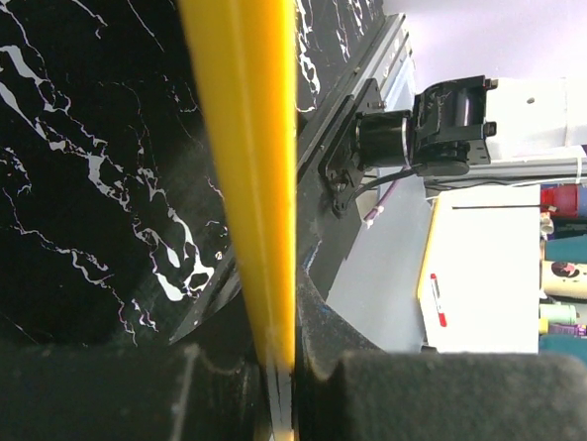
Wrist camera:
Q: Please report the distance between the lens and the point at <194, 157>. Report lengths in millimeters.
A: 273 mm
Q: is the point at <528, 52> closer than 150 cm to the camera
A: yes
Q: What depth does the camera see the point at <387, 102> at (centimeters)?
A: 60.8 cm
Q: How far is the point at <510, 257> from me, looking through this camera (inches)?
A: 116.3 in
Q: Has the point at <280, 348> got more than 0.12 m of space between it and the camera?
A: no
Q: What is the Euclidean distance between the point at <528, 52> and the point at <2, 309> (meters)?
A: 0.723 m
